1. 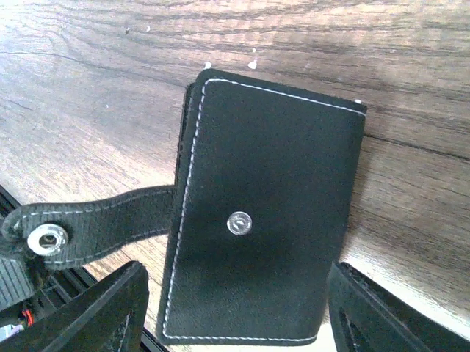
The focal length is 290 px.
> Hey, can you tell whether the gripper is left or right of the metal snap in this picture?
Right
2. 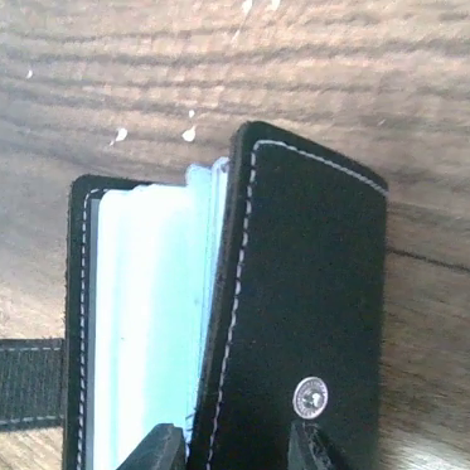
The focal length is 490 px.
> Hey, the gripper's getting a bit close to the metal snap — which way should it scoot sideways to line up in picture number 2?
Right
